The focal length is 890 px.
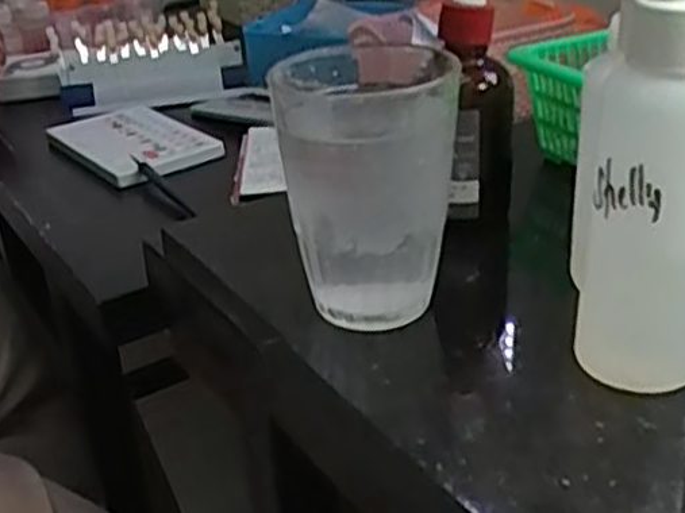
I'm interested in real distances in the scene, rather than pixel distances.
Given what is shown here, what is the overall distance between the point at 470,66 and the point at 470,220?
67 millimetres

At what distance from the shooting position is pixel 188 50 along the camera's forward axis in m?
0.863

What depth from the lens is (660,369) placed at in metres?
0.286

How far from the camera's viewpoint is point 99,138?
2.549ft

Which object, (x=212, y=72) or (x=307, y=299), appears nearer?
(x=307, y=299)

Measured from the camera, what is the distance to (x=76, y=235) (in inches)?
27.10

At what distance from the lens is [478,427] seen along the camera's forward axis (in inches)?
19.07

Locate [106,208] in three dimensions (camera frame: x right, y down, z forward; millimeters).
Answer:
(-185, -37, 687)

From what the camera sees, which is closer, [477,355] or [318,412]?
[318,412]

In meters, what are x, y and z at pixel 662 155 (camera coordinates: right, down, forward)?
(0.090, -0.028, 0.255)

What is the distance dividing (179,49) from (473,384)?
526 mm

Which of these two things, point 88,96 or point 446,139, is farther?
point 88,96

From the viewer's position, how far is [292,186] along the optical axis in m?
0.327

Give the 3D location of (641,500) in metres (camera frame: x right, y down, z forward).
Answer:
(0.083, 0.068, 0.250)

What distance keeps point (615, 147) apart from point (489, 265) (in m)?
0.156

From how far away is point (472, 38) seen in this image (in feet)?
1.248

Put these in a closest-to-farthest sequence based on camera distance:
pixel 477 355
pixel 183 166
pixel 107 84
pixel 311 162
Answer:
1. pixel 311 162
2. pixel 477 355
3. pixel 183 166
4. pixel 107 84

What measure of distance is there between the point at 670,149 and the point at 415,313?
117mm

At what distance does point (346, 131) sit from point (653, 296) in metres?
0.112

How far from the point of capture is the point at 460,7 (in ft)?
1.208

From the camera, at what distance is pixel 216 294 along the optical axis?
0.397 m

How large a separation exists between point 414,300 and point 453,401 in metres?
0.146

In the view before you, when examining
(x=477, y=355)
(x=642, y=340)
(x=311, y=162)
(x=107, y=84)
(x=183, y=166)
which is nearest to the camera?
(x=642, y=340)
